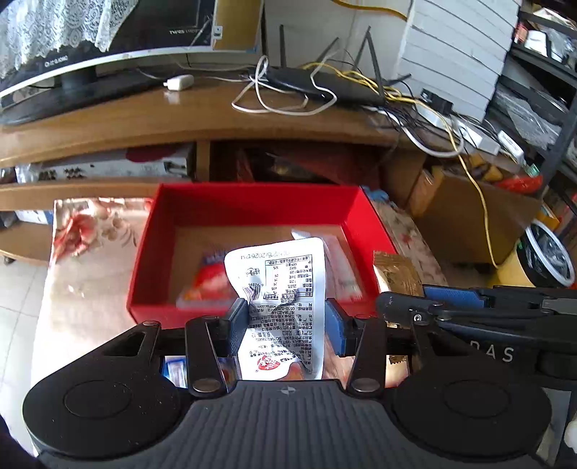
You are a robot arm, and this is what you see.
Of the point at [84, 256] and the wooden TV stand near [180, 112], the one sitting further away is the wooden TV stand near [180, 112].
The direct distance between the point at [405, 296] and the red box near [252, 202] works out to 259 millimetres.
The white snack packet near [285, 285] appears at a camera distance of 148 millimetres.
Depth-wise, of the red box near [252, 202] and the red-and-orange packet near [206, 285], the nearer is the red-and-orange packet.
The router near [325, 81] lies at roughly 470 millimetres from the camera.
